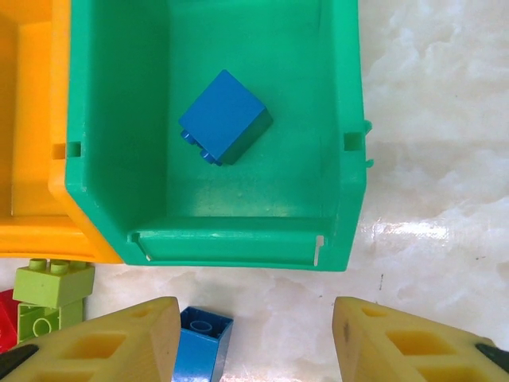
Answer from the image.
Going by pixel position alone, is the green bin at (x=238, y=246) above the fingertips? yes
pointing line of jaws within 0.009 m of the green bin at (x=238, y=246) no
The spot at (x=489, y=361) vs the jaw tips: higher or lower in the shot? lower
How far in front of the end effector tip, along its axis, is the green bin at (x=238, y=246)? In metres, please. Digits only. 0.061
